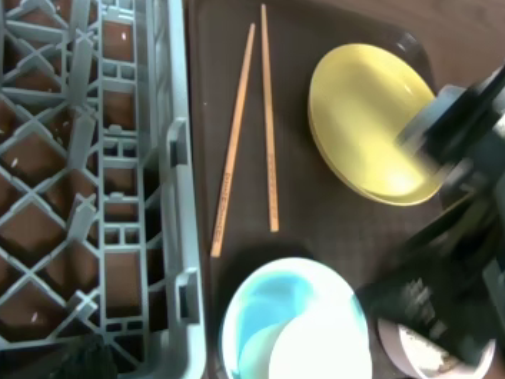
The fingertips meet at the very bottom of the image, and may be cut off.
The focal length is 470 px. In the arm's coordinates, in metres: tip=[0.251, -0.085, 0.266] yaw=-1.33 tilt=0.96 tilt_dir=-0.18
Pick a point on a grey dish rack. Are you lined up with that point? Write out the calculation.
Grey dish rack: pixel (29, 240)
Spot straight below the gripper: (110, 376)
Offset right in the image ≈ -0.065 m
Offset up in the image ≈ 0.083 m
Image right, in the arm's axes = (cos(yaw), sin(yaw)) = (cos(-1.33), sin(-1.33)) = (0.238, -0.971)
Image up, in the arm's axes = (-sin(yaw), cos(yaw)) = (0.971, 0.238)
Move = offset right · image right + offset up · image up = -0.065 · (0.238, -0.971) + 0.083 · (0.971, 0.238) = (0.065, 0.083) m
Goal = tip + move = (0.251, -0.085) + (0.065, 0.083) = (0.316, -0.002) m
Length of the move = √(0.065² + 0.083²) = 0.105 m
Lined up (within 0.02 m)? 0.105 ≥ 0.02, so no
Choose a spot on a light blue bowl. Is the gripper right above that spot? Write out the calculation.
Light blue bowl: pixel (292, 283)
Spot straight below the gripper: (110, 376)
Offset right in the image ≈ 0.122 m
Offset up in the image ≈ 0.072 m
Image right, in the arm's axes = (cos(yaw), sin(yaw)) = (cos(-1.33), sin(-1.33)) = (0.238, -0.971)
Image up, in the arm's axes = (-sin(yaw), cos(yaw)) = (0.971, 0.238)
Move = offset right · image right + offset up · image up = 0.122 · (0.238, -0.971) + 0.072 · (0.971, 0.238) = (0.099, -0.101) m
Goal = tip + move = (0.251, -0.085) + (0.099, -0.101) = (0.350, -0.186) m
Length of the move = √(0.099² + (-0.101)²) = 0.141 m
Lined up (within 0.02 m)? 0.141 ≥ 0.02, so no
